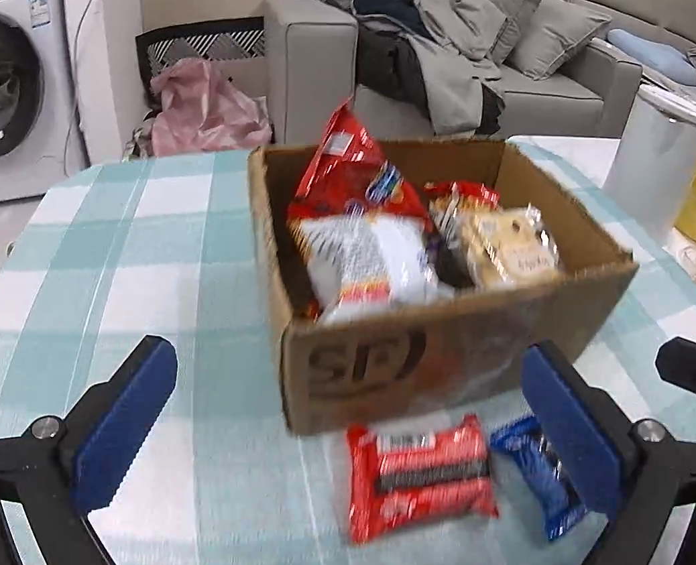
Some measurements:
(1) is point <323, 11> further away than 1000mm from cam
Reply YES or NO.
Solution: YES
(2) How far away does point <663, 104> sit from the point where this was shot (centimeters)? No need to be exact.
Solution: That's 52cm.
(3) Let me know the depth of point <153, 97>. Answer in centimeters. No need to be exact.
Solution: Depth: 187cm.
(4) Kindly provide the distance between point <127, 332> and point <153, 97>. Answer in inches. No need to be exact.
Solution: 80in
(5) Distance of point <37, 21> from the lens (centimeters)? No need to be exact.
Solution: 94cm.
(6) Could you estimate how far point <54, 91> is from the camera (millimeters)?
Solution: Roughly 1166mm.
